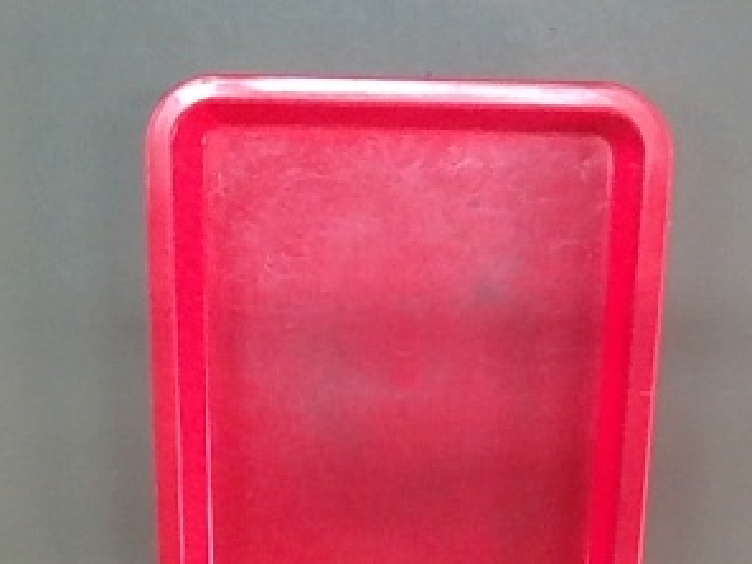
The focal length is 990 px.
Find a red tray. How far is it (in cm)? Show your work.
Pixel: (407, 275)
Endpoints: (153, 377), (653, 389)
Size in pixels = √((653 − 153)² + (389 − 377)²) = 500 px
True size ≈ 26.5 cm
Distance from the camera = focal length × true size / size in pixels = 990 × 26.5 / 500 = 52.5 cm
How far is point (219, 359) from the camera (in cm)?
54.6
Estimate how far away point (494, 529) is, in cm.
56.6
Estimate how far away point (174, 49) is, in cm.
51.3
